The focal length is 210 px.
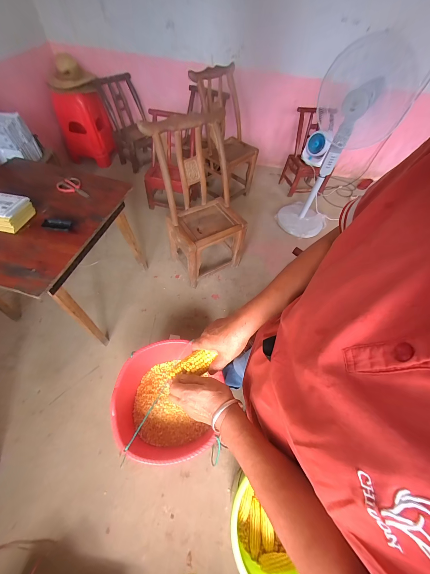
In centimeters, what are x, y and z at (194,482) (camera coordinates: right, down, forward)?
(-9.3, 88.9, 97.6)

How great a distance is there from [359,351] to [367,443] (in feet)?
0.202

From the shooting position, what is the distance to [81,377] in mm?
1177

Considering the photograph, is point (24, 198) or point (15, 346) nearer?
point (24, 198)

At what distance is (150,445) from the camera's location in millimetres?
926

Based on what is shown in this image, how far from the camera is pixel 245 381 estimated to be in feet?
1.419

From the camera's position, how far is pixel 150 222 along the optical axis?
5.585 feet

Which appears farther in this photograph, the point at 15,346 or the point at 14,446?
the point at 15,346

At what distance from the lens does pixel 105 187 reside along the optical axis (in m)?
1.010

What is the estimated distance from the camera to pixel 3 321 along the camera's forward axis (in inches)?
53.48

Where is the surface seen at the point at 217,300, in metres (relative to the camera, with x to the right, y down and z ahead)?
(0.019, 0.095, 1.466)

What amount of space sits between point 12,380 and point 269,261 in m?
1.787

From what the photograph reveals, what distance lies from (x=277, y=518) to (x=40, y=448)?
1.287 metres

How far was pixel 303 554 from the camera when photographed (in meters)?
0.214

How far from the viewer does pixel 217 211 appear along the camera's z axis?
139.4 centimetres

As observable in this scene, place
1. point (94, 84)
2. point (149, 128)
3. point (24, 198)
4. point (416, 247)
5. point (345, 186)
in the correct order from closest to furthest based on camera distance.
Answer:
point (416, 247) < point (24, 198) < point (149, 128) < point (94, 84) < point (345, 186)

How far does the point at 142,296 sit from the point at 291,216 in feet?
4.771

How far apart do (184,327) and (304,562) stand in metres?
1.214

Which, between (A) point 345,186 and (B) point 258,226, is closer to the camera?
(B) point 258,226

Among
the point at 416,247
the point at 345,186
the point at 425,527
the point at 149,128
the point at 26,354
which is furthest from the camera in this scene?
the point at 345,186

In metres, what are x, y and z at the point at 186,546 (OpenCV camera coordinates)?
(-0.115, 1.055, 0.871)

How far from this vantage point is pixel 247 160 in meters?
1.809

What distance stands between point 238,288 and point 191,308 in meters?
0.389
